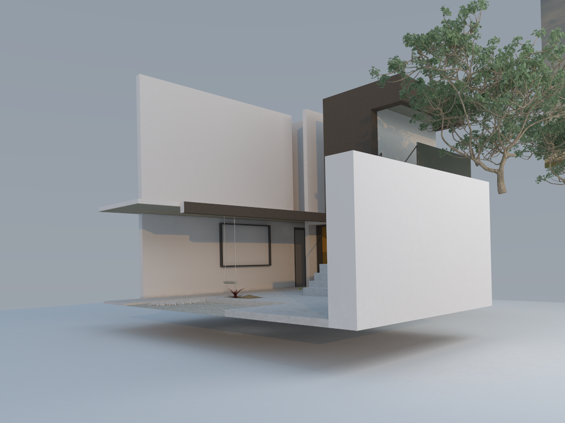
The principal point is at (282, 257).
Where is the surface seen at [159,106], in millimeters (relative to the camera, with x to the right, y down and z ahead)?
(-3267, -4023, 12964)

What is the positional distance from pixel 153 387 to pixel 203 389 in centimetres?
68

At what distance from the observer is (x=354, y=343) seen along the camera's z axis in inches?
359

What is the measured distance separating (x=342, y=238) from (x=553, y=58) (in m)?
6.95

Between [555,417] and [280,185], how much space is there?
1228 cm

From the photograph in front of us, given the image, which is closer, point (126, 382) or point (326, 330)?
point (126, 382)

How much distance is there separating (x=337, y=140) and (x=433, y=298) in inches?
311

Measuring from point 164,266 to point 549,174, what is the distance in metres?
14.0

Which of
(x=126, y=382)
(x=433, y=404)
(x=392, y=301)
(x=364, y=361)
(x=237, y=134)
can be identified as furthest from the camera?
(x=237, y=134)

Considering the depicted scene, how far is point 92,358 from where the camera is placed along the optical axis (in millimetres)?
8204

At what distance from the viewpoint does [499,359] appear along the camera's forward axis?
24.2 ft

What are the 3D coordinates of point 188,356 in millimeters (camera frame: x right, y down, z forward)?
(-1568, 1666, 8170)

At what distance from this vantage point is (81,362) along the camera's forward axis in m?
7.85

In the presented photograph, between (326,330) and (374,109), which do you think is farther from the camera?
(374,109)

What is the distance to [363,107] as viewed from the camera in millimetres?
13743

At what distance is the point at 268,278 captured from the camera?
15582 millimetres

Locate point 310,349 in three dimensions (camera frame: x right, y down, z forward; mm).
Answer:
(501, 1625, 8591)

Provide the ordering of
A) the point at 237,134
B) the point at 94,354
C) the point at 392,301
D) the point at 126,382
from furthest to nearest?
the point at 237,134 > the point at 94,354 > the point at 392,301 > the point at 126,382

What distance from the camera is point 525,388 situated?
5.75 m

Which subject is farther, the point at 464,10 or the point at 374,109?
the point at 374,109

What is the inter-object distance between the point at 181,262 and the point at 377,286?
25.6ft

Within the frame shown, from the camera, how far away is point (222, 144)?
14.4 metres

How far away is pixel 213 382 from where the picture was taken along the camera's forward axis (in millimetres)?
6361
